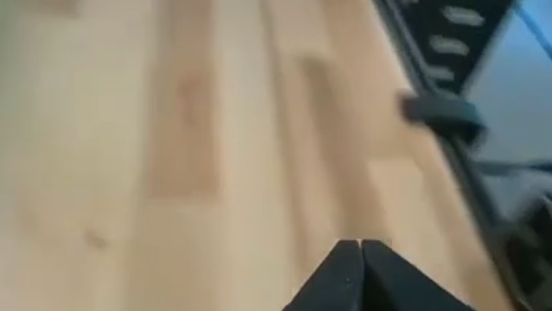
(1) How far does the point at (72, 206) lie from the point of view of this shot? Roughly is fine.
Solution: 24 centimetres.
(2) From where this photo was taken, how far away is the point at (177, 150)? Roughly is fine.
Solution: 28 centimetres, roughly.
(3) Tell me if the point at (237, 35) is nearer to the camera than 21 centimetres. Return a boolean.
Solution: false
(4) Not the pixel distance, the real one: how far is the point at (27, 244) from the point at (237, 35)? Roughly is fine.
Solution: Roughly 21 centimetres.
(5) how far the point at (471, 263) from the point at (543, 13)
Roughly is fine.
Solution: approx 289 centimetres
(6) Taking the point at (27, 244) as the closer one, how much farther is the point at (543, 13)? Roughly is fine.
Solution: The gap is 245 centimetres.
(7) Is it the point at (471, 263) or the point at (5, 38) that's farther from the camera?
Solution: The more distant is the point at (5, 38).
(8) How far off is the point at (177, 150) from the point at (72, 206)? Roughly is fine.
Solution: Around 6 centimetres, point to point.
